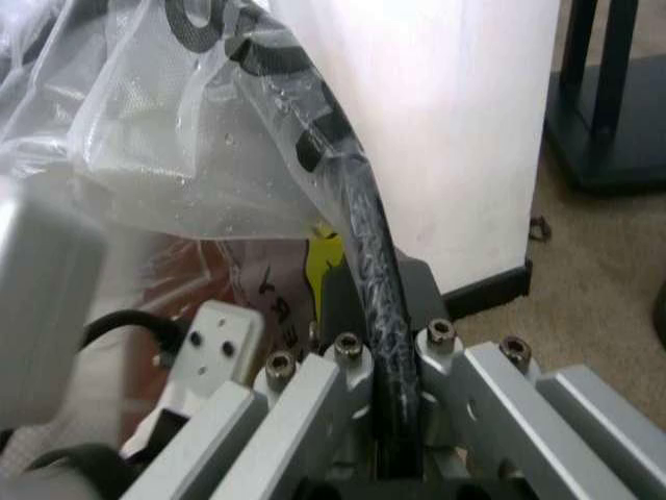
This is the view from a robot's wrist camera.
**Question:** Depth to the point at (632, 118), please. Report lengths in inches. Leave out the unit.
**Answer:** 29.0

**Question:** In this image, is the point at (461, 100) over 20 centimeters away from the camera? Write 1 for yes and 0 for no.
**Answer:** 1

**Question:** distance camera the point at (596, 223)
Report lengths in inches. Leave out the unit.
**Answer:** 26.5

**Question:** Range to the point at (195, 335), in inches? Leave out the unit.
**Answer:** 6.7

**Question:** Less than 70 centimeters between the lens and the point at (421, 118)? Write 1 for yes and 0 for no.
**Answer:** 1

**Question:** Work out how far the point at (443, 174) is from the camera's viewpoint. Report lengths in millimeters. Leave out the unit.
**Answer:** 470

